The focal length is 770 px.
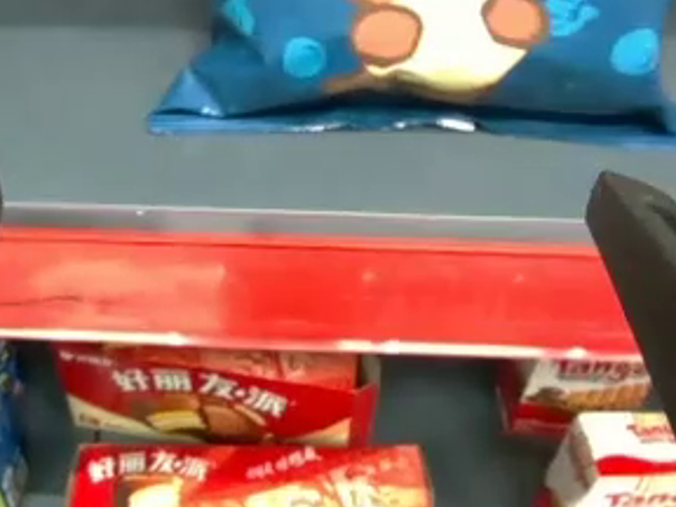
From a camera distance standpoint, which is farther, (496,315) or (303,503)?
(303,503)

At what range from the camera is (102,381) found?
1.980ft

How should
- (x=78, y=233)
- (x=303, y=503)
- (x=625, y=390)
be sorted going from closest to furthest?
(x=78, y=233) → (x=303, y=503) → (x=625, y=390)

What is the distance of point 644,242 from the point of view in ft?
0.370

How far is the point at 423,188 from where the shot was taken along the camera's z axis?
0.945 ft

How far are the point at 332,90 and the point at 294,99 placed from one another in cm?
1.6

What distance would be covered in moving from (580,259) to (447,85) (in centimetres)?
8.3

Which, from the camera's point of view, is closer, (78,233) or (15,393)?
(78,233)

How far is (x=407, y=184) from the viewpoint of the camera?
28.9 cm

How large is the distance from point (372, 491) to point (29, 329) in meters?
0.320

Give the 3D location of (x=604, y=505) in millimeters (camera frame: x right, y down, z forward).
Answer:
(181, 173, 565)

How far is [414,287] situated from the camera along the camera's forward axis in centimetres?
28.0

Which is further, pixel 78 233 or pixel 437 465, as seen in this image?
pixel 437 465

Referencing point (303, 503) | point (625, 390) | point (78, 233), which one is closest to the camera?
point (78, 233)

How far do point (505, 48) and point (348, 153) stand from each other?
0.236ft

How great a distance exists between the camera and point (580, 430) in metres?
0.559

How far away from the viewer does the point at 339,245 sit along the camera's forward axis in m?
0.273

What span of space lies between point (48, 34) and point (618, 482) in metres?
0.455

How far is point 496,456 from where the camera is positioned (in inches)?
26.49

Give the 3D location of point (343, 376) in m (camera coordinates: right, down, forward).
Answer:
(0.002, 0.091, 0.585)

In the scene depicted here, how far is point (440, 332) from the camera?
0.287 meters

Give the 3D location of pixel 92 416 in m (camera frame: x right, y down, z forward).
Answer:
(-0.206, 0.136, 0.631)

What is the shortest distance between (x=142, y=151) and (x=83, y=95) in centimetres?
4.7
